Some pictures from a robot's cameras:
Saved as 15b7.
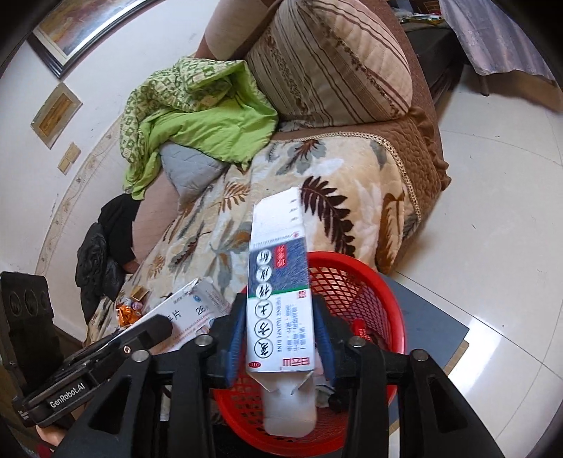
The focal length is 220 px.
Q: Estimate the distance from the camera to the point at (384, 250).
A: About 13.3 in
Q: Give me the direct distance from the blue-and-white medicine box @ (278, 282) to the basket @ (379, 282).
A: About 4.2 in
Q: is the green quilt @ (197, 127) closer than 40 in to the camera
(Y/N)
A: Y
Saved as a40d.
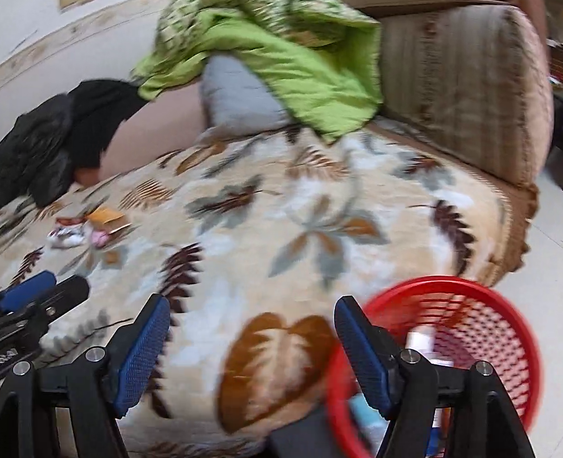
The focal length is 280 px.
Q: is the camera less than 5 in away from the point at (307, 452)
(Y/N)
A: N
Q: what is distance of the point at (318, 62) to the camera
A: About 26.1 in
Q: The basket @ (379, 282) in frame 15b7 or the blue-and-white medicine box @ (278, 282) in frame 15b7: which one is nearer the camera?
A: The blue-and-white medicine box
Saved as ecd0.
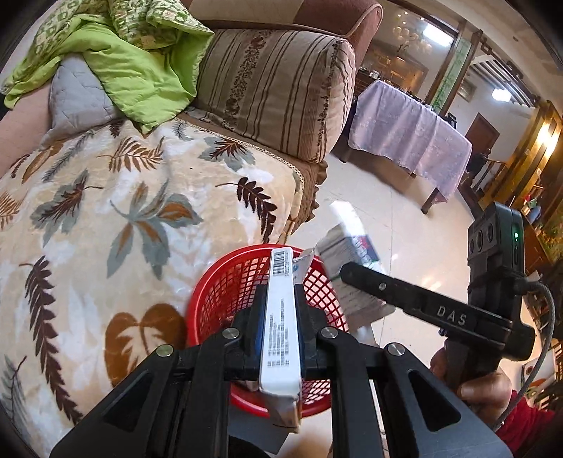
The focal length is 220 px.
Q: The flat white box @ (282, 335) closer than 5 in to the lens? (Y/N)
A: Y
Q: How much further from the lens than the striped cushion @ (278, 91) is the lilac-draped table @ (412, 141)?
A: About 35.6 in
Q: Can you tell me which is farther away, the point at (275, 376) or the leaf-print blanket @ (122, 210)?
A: The leaf-print blanket @ (122, 210)
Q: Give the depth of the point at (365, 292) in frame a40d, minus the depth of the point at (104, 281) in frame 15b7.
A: -18.4 in
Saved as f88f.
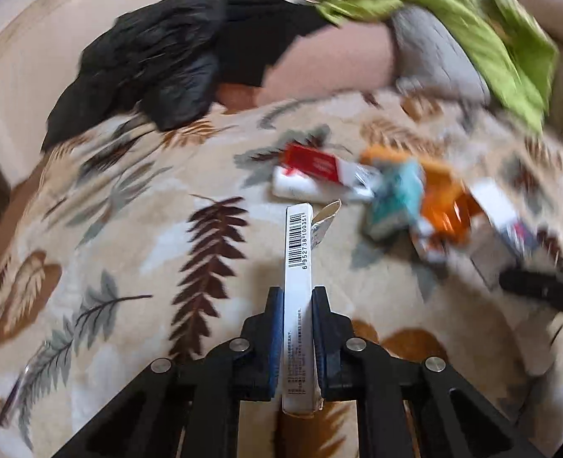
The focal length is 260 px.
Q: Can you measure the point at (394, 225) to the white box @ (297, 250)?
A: About 4.6 in
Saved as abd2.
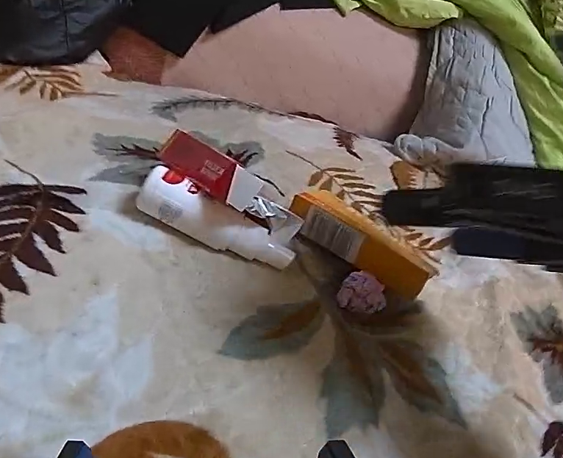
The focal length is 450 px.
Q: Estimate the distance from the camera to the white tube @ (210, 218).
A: About 10.1 in
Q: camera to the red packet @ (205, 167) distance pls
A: About 10.4 in
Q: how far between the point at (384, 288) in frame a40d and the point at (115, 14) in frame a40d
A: About 47.4 in
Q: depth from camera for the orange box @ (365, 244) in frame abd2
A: About 11.3 in
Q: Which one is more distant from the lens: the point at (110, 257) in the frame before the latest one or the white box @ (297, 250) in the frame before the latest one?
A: The point at (110, 257) in the frame before the latest one
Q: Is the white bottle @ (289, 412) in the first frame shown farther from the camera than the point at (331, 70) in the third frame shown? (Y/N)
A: N
